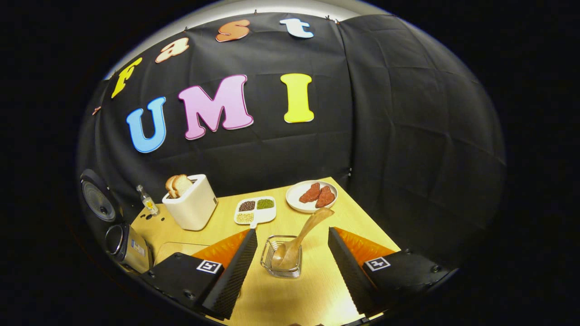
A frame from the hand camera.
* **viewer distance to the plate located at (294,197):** 22.2 inches
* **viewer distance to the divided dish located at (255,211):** 19.5 inches
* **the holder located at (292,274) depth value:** 8.8 inches
